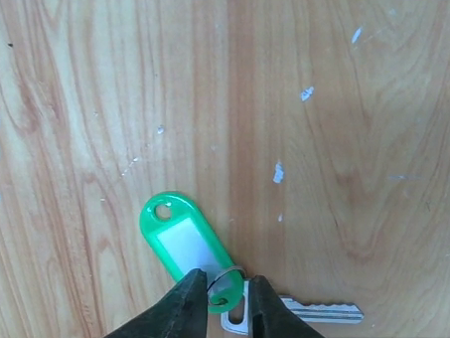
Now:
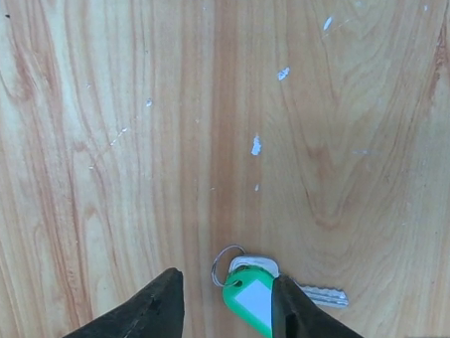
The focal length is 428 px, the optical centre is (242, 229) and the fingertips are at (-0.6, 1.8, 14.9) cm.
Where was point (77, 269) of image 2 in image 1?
[93, 304]
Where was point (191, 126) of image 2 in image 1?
[206, 154]
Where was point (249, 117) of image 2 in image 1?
[270, 142]
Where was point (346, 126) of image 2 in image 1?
[379, 149]
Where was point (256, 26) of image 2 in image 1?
[275, 42]
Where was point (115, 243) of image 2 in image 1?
[130, 276]
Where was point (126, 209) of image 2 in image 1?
[140, 241]
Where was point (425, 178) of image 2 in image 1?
out of view
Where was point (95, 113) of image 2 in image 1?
[104, 143]
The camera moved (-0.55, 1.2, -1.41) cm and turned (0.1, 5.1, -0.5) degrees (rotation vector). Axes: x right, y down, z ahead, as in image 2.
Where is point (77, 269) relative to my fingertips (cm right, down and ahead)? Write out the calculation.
In image 1: (93, 304)
Lens distortion: small
Without the rotation = (93, 304) rotated by (-0.1, -5.1, 0.5) degrees = (48, 306)
Parallax in y = 306 - 269 = 37 px
Pixels from centre = 306 - 229 = 77 px
Depth = (focal length * move down - pixels from centre * move ahead) / parallax = (428 * 1.2 - 77 * (-1.41)) / 37 = (513.6 - (-108.57)) / 37 = 622.17 / 37 = 16.8 cm
Right of the camera = (x - centre x) * depth / focal length = (77 - 242) * 16.8 / 428 = -6.5 cm
Down from the camera = (y - centre y) * depth / focal length = (269 - 229) * 16.8 / 428 = 1.6 cm
Offset = (right, down, depth) - fingertips = (-6.5, 1.6, 16.8) - (-0.6, 1.8, 14.9) = (-5.9, -0.2, 1.9) cm
Between the fingers? no
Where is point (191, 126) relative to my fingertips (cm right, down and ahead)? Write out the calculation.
In image 1: (206, 154)
Lens distortion: small
Without the rotation = (206, 154) rotated by (-0.1, -5.1, 0.5) degrees = (168, 153)
Parallax in y = 153 - 126 = 27 px
Pixels from centre = 153 - 229 = -76 px
Depth = (focal length * move down - pixels from centre * move ahead) / parallax = (428 * 1.2 - (-76) * (-1.41)) / 27 = (513.6 - 107.16) / 27 = 406.44 / 27 = 15.1 cm
Right of the camera = (x - centre x) * depth / focal length = (191 - 242) * 15.1 / 428 = -1.8 cm
Down from the camera = (y - centre y) * depth / focal length = (126 - 229) * 15.1 / 428 = -3.6 cm
Offset = (right, down, depth) - fingertips = (-1.8, -3.6, 15.1) - (-0.6, 1.8, 14.9) = (-1.2, -5.4, 0.2) cm
Between the fingers? no
